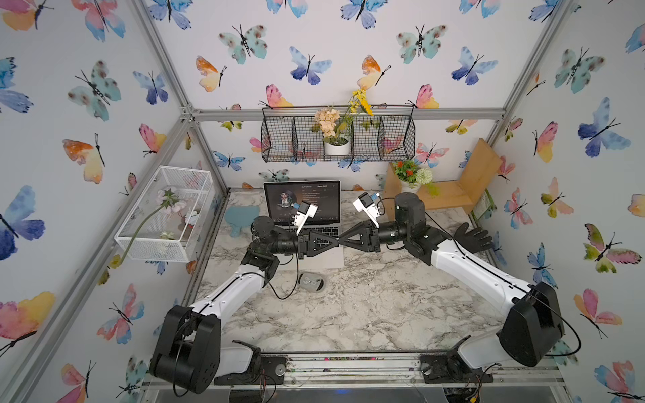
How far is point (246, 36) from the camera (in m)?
0.785
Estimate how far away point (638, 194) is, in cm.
54.9
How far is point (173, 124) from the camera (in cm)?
89.7
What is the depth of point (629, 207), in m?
0.564
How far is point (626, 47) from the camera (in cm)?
57.0
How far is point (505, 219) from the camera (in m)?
0.970
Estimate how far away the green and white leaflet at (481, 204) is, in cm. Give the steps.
Physical size ~ 11.4 cm
Edges: (472, 213), (490, 195)
Apparent size = sqrt((490 - 472)**2 + (213 - 195)**2) = 25 px
Focal length ~ 250 px
Distance = focal length * physical size / apparent size = 250 * 11.4 / 25 = 114.0 cm
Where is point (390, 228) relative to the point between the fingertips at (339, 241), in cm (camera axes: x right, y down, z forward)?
13.2, -3.5, -2.8
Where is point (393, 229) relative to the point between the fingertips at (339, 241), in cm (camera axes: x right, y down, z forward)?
13.7, -3.3, -2.9
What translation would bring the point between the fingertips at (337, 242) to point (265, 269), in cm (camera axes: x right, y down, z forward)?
-17.3, 5.6, -8.0
